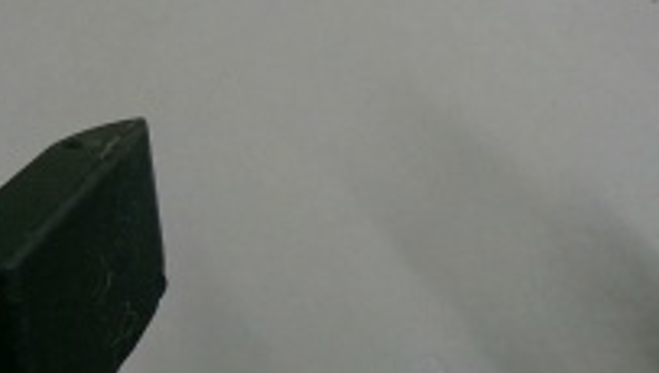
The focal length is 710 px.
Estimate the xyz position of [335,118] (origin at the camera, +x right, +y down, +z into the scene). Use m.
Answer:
(0.002, -0.016, 0.161)

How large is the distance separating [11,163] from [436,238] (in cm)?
12.1

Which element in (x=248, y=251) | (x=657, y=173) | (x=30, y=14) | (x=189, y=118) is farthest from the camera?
(x=30, y=14)

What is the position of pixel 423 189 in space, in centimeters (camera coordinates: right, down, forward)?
(2.0, 0.1, 14.6)

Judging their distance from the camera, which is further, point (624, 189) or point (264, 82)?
point (264, 82)

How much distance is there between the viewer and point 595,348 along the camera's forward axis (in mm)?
121

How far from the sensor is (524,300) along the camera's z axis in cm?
12.9

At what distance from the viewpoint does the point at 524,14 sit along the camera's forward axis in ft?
0.499

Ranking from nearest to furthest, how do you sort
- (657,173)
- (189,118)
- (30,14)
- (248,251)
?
(657,173), (248,251), (189,118), (30,14)

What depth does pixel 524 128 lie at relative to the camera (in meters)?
0.142

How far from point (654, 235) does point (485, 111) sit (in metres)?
0.043

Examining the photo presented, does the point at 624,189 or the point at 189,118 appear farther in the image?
the point at 189,118

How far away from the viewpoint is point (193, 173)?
0.561 ft

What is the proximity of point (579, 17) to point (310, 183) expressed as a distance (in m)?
0.068

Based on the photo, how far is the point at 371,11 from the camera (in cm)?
16.9

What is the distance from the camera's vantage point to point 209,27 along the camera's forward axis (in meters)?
0.188

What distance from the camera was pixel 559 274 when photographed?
12.8cm

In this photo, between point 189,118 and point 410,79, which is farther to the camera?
point 189,118

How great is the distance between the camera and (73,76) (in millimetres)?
201

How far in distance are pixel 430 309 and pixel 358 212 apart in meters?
0.027

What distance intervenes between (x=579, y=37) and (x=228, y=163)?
0.084 m

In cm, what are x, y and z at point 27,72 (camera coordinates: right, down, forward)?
(-8.6, -3.3, 20.8)

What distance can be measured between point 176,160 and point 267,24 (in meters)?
0.041
